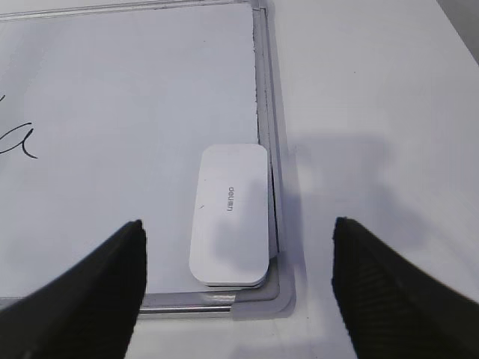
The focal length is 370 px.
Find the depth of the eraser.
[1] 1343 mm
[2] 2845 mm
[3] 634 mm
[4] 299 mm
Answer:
4
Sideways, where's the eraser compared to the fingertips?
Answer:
Left: 4 mm
